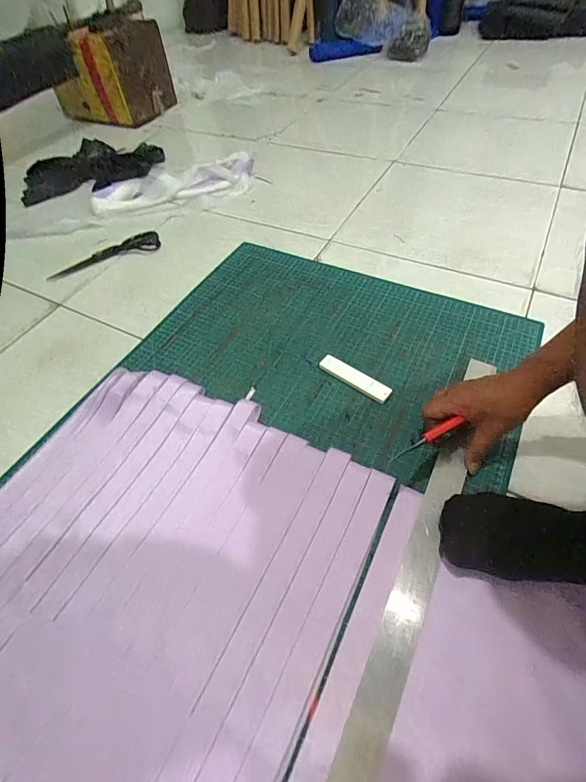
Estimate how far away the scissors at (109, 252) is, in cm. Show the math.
Edge pixels: (46, 279), (161, 246)
Real size parallel to the image plane ≈ 25.8 cm
Size in the image = √((161 - 46)² + (279 - 246)²) = 120 px
Focal length ≈ 370 px
Distance = focal length × real size / size in the image = 370 × 25.8 / 120 = 79.5 cm
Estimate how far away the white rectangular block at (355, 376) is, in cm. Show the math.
Edge pixels: (321, 360), (388, 398)
Real size parallel to the image plane ≈ 11.8 cm
Size in the image = √((388 - 321)² + (398 - 360)²) = 77 px
Distance = focal length × real size / size in the image = 370 × 11.8 / 77 = 56.7 cm
